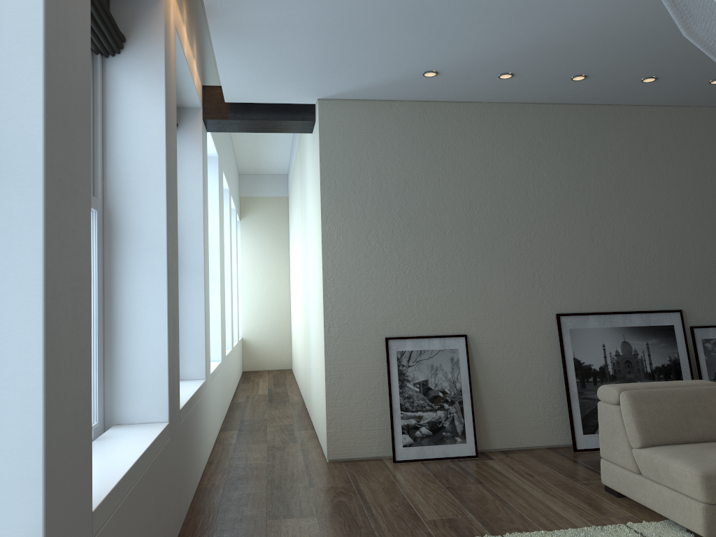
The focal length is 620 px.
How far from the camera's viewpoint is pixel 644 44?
4266 mm

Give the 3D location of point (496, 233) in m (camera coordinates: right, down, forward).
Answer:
(1.20, -0.30, 5.35)

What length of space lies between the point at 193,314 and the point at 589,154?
3.73m

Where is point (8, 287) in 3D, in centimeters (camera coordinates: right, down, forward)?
(-83, 5, 147)

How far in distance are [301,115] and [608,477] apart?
12.2 feet

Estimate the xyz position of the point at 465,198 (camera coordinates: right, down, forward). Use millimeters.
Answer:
(922, -604, 5328)

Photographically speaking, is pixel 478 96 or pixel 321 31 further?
pixel 478 96

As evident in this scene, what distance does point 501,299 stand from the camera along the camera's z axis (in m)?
5.32

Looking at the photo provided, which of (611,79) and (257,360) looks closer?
(611,79)

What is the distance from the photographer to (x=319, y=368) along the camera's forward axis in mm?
5563

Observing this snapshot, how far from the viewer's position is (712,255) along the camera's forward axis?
5630 millimetres

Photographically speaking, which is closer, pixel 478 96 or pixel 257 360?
pixel 478 96

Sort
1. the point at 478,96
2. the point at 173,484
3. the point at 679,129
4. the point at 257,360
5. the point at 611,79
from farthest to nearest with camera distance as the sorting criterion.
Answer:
the point at 257,360 > the point at 679,129 > the point at 478,96 > the point at 611,79 > the point at 173,484

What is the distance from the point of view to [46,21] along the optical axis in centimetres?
153

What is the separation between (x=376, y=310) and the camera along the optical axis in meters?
5.16

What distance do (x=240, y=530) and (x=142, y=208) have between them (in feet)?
6.21

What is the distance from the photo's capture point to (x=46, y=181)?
1.50 meters

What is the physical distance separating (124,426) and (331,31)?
2638 millimetres

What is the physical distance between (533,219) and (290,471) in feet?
9.58

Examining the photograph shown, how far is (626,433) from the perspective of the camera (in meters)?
3.78

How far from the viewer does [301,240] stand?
8.22 m

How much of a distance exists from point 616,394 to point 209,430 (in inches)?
131

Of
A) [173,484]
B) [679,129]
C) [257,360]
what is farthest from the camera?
[257,360]
